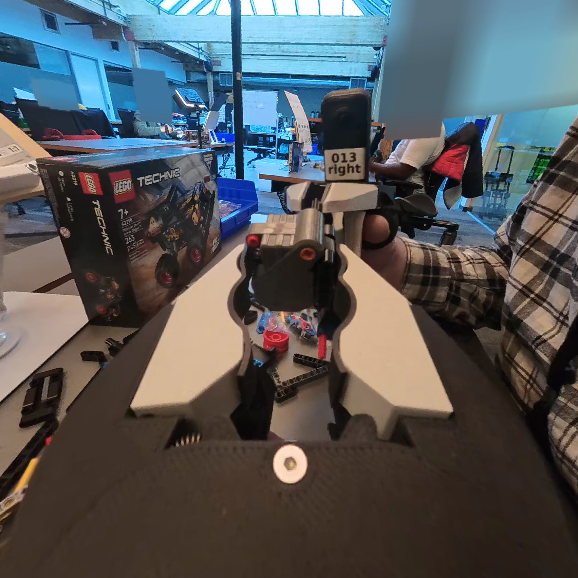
Camera-to-spot at pixel (456,404) range?
Around 6.4 centimetres
Let me know how far beyond the spot at pixel (461,299) the spot at pixel (238,89) sits along the viewing direction.
Around 105.5 centimetres
Along the camera's viewing axis, how much farther is the spot at pixel (538,325) than the spot at pixel (303,225)?
Around 12.9 centimetres
Does the spot at pixel (129,174) fall at a range of less than 50 centimetres from the camera?
Yes
How far away from the viewer does the spot at pixel (48,416) sit?
Around 24.2 centimetres
How far is it from the spot at pixel (456,404) over to the spot at pixel (238,89)?
Around 173.8 centimetres
Between the spot at pixel (303,225) and the spot at pixel (48,416), what's the distance?
Around 27.9 centimetres
